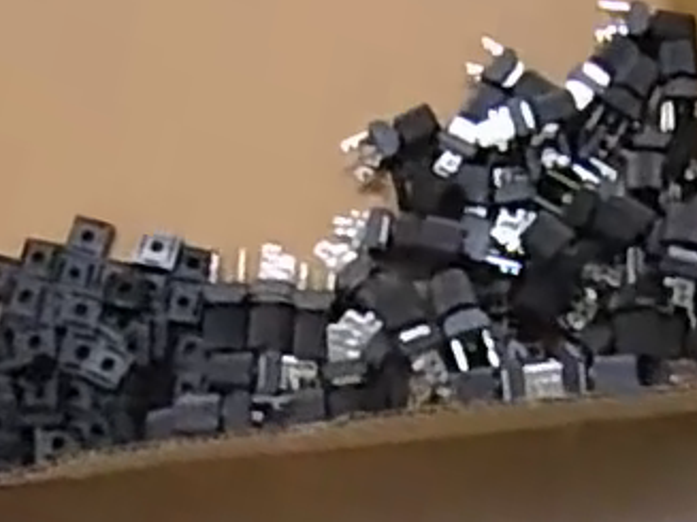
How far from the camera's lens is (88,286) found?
1.381 feet

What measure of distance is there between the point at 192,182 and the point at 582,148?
0.265 m

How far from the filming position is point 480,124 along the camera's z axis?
1.337ft

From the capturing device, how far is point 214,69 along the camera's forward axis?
601 mm

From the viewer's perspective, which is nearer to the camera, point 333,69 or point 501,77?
point 501,77

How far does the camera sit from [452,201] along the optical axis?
400mm

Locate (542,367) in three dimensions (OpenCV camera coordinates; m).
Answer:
(0.058, 0.032, 0.373)

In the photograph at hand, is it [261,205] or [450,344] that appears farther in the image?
[261,205]

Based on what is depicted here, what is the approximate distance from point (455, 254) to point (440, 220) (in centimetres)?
1.2

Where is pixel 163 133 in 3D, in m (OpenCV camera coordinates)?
(-0.088, -0.062, 0.612)

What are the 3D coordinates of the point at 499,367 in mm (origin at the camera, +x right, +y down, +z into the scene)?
(45, 32, 372)

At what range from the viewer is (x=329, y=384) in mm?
395

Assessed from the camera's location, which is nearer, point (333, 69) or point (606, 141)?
point (606, 141)

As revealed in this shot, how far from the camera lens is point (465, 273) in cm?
38.8

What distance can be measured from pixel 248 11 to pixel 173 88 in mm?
51

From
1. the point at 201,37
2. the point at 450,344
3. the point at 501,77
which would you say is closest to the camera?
the point at 450,344

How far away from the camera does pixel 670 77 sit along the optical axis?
0.409 meters

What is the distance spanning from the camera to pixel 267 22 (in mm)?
594

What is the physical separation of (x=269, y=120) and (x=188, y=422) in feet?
0.837

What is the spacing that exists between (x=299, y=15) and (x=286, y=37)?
0.013m

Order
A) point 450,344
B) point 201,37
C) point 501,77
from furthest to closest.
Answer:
point 201,37
point 501,77
point 450,344

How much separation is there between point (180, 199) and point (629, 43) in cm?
27.7

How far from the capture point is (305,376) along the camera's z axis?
40.0 centimetres
